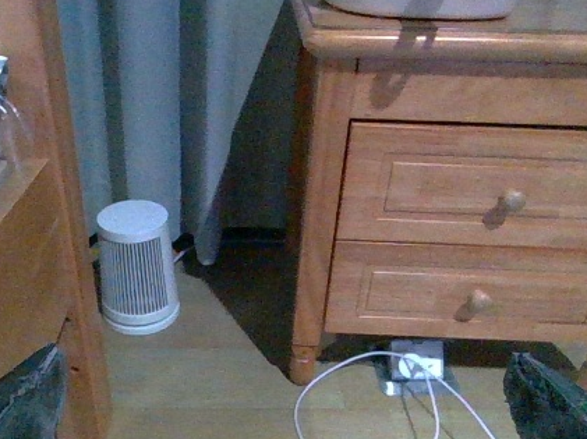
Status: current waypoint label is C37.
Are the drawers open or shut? Shut
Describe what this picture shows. A wooden chest of drawers stands on a wood floor beside a white cylindrical appliance with vertical slats, with blue-grey curtains behind and white cables on the floor.
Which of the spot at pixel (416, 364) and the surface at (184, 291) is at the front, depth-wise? The spot at pixel (416, 364)
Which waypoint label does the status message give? The status message gives the waypoint label C37.
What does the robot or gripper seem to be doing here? Looking around a furnished room
